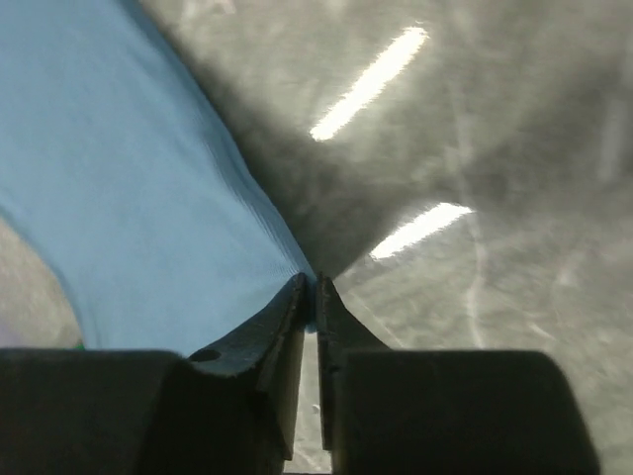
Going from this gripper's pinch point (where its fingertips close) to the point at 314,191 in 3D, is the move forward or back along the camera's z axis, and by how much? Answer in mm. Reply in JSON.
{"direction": "forward", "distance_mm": 36}

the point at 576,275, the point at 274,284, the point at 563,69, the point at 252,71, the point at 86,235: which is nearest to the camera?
the point at 563,69

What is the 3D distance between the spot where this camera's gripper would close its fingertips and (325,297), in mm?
33

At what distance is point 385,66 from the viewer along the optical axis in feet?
0.458

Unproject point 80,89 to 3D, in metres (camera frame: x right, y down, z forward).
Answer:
(-0.146, -0.087, 0.230)

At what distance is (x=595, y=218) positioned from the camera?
0.130m

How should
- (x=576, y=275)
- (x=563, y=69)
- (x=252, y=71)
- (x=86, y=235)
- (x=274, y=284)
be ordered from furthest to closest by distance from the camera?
1. (x=86, y=235)
2. (x=274, y=284)
3. (x=252, y=71)
4. (x=576, y=275)
5. (x=563, y=69)

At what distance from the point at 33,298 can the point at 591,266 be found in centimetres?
65.7

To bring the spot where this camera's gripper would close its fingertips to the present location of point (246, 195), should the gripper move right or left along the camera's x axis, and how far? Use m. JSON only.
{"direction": "left", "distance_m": 0.034}

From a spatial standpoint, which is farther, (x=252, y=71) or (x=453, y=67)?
(x=252, y=71)

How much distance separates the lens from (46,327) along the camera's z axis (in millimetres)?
591

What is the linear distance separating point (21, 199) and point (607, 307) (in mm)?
464

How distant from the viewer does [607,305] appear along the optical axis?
5.61 inches

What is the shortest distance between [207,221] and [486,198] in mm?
153

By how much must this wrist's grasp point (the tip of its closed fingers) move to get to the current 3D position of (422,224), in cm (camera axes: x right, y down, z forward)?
(4.7, -2.3, 1.6)

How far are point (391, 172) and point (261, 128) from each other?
0.066m

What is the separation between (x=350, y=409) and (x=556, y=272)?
143mm

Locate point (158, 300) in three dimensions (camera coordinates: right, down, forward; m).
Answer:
(-0.141, 0.055, 0.328)

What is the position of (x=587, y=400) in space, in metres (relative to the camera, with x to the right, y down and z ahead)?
(0.115, 0.072, 0.168)

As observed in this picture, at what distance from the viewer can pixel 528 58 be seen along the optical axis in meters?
0.117

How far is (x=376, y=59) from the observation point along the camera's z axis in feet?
0.459

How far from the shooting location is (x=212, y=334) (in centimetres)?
31.1

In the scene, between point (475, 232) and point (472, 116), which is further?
point (475, 232)

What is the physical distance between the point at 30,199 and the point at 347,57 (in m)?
0.359

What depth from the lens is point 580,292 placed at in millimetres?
145

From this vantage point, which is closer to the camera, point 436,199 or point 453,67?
point 453,67

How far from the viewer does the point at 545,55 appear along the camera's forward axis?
0.115 metres
